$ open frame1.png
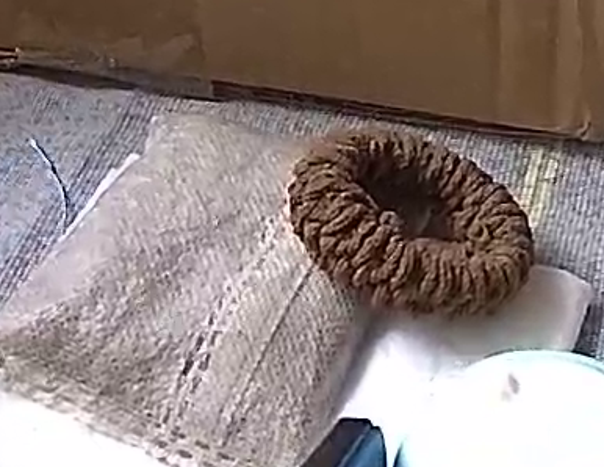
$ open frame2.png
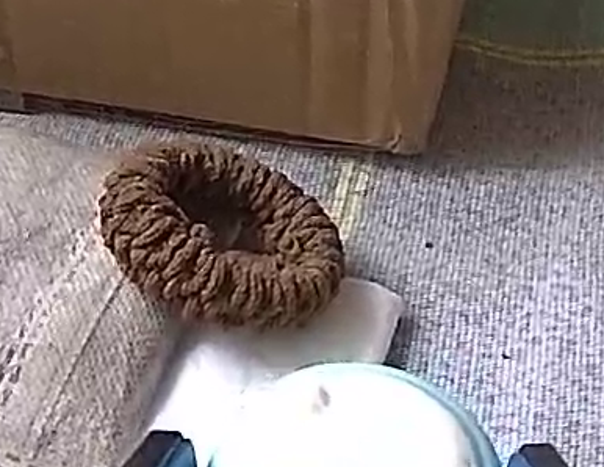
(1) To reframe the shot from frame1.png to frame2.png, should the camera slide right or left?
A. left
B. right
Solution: B
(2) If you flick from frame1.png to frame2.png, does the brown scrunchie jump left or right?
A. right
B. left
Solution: B
